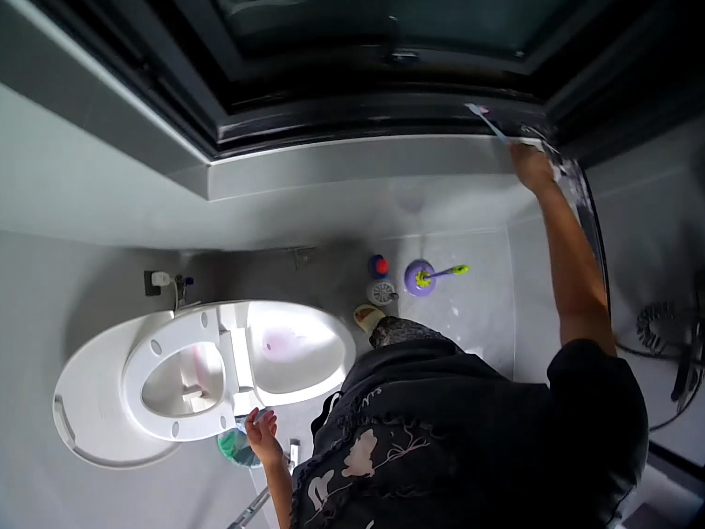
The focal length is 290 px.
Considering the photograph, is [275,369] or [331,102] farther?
[275,369]

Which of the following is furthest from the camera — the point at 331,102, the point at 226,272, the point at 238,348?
the point at 226,272

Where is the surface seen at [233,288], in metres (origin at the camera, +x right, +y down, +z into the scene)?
(-0.568, 0.118, 1.289)

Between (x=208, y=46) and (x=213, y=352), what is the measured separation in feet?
2.827

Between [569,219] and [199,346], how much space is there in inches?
39.88

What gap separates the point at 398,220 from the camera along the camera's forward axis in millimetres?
1288

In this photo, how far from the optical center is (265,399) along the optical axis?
3.068 feet

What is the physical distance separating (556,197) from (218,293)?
1.325 m

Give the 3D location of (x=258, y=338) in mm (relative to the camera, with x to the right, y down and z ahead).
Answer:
(-380, 302, 1103)

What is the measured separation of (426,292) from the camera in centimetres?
136.1

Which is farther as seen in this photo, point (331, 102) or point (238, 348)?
point (238, 348)

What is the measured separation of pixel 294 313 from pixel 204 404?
51.9 centimetres

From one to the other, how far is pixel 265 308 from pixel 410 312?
678 mm

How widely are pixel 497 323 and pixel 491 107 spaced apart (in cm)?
121.0

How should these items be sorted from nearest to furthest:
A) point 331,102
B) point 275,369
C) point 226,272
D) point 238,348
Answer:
point 331,102 < point 238,348 < point 275,369 < point 226,272

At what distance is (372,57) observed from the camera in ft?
1.302

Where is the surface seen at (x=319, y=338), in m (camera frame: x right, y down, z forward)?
(-0.138, 0.310, 1.169)

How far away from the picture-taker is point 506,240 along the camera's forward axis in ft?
4.382

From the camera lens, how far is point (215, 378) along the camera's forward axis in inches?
33.03

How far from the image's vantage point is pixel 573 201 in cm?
43.7

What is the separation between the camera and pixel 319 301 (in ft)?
4.423

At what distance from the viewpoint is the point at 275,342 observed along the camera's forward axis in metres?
1.124
